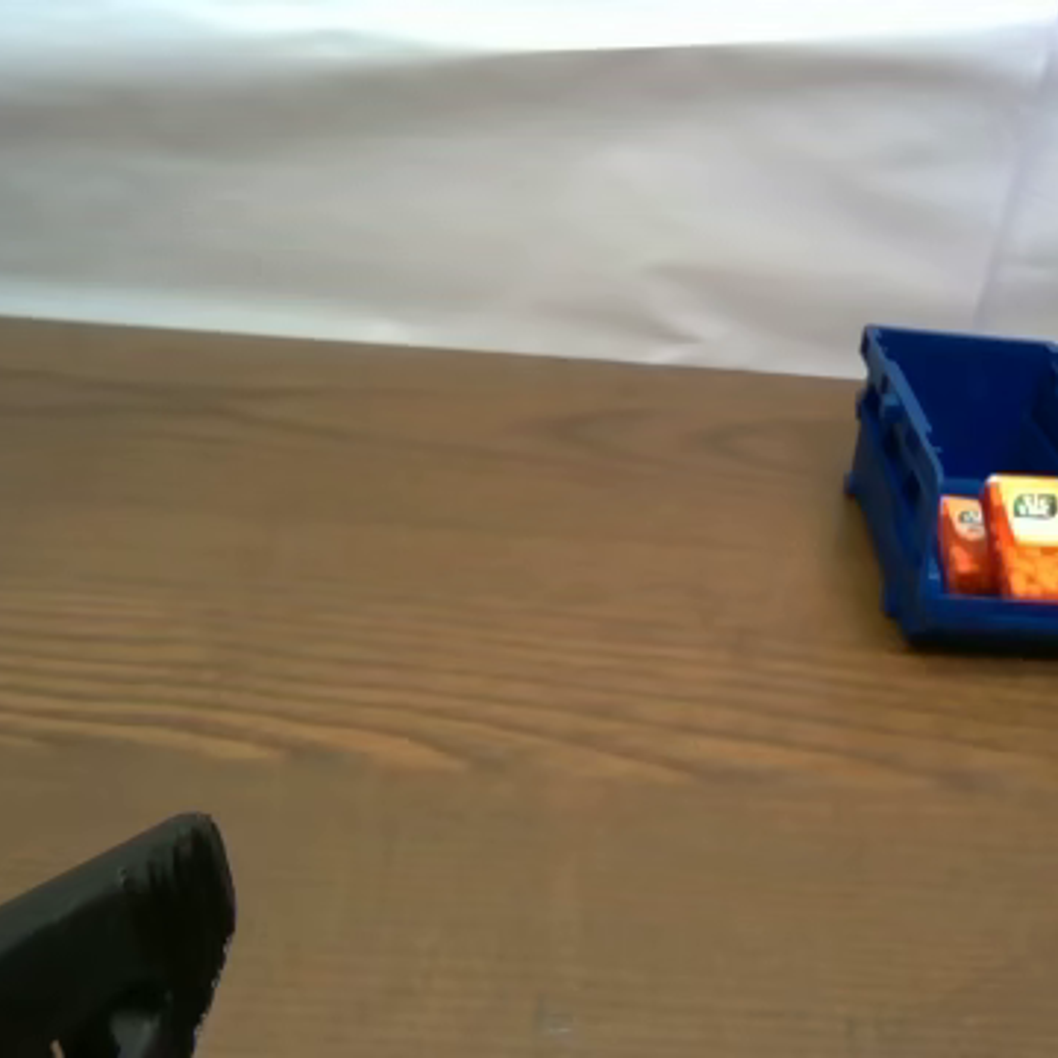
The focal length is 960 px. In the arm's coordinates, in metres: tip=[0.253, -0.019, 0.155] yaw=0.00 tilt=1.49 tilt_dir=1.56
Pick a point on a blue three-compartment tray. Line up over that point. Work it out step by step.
Blue three-compartment tray: at (883, 468)
Spot straight below the gripper: below the picture
Error right in the picture ≈ 0.087 m
Error up in the picture ≈ 0.319 m
Picture right, in the arm's axes = (cos(yaw), sin(yaw)) = (cos(0.00), sin(0.00)) = (1.000, 0.000)
Picture up, in the arm's axes = (-sin(yaw), cos(yaw)) = (0.000, 1.000)
Move = error right · picture right + error up · picture up = 0.087 · (1.000, 0.000) + 0.319 · (0.000, 1.000) = (0.087, 0.319) m
New position = tip + move = (0.253, -0.019) + (0.087, 0.319) = (0.340, 0.300) m
Length of the move = √(0.087² + 0.319²) = 0.331 m
Lined up before the move (within 0.02 m)? 0.331 ≥ 0.02, so no
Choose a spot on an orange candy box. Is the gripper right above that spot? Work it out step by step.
Orange candy box: at (1038, 542)
Spot straight below the gripper: below the picture
Error right in the picture ≈ 0.145 m
Error up in the picture ≈ 0.272 m
Picture right, in the arm's axes = (cos(yaw), sin(yaw)) = (cos(0.00), sin(0.00)) = (1.000, 0.000)
Picture up, in the arm's axes = (-sin(yaw), cos(yaw)) = (0.000, 1.000)
Move = error right · picture right + error up · picture up = 0.145 · (1.000, 0.000) + 0.272 · (0.000, 1.000) = (0.145, 0.272) m
New position = tip + move = (0.253, -0.019) + (0.145, 0.272) = (0.398, 0.253) m
Length of the move = √(0.145² + 0.272²) = 0.308 m
Lined up (within 0.02 m)? 0.308 ≥ 0.02, so no
